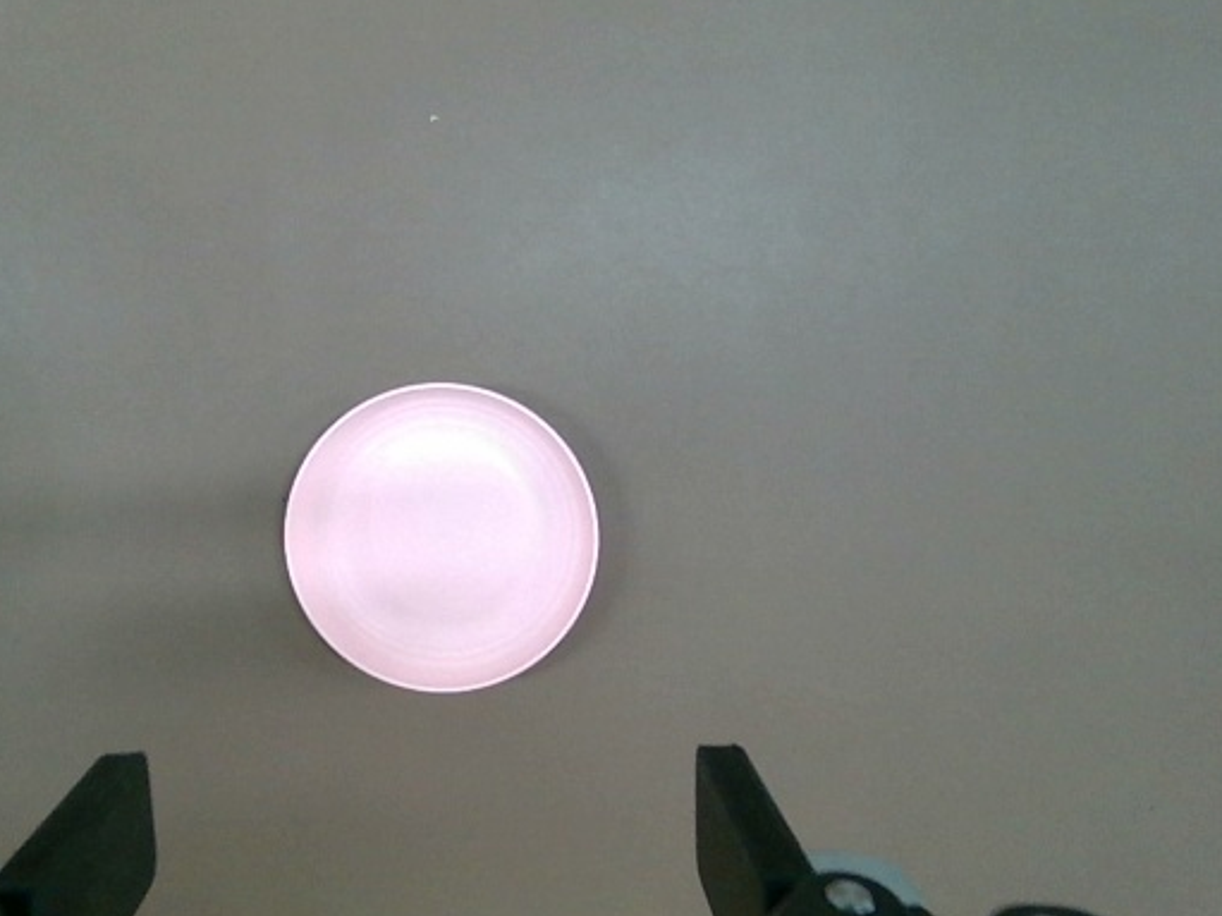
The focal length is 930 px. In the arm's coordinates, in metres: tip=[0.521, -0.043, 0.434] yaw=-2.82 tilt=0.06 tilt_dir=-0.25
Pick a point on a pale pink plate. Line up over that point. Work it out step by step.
Pale pink plate: pixel (441, 534)
Where the gripper would land: (498, 470)
Offset right in the image ≈ -0.037 m
Offset up in the image ≈ -0.041 m
Image right, in the arm's axes = (cos(yaw), sin(yaw)) = (cos(-2.82), sin(-2.82)) = (-0.949, -0.316)
Image up, in the arm's axes = (-sin(yaw), cos(yaw)) = (0.316, -0.949)
Move = offset right × image right + offset up × image up = -0.037 × (-0.949, -0.316) + (-0.041) × (0.316, -0.949) = (0.022, 0.051) m
Goal = tip + move = (0.521, -0.043) + (0.022, 0.051) = (0.543, 0.008) m
Length of the move = √(0.022² + 0.051²) = 0.056 m
Already lined up (within 0.02 m)? 0.056 ≥ 0.02, so no
